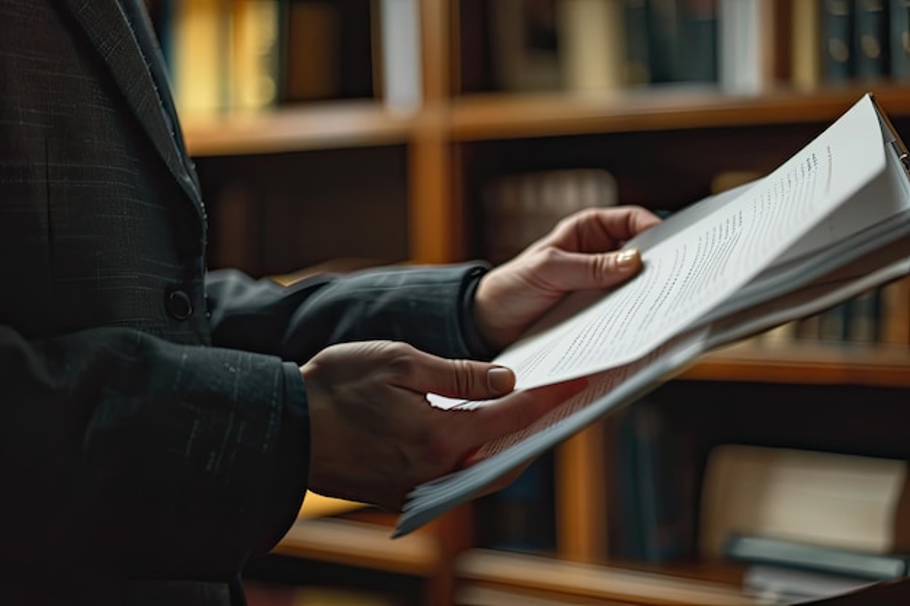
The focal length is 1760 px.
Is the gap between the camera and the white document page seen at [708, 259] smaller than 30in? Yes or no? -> No.
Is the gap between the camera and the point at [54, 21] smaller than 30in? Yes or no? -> No.
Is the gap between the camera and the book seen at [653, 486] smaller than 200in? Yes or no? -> Yes.
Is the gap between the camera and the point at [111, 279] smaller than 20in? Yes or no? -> No.
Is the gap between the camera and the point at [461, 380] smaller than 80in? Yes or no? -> Yes.
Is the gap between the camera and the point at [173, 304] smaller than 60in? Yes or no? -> Yes.
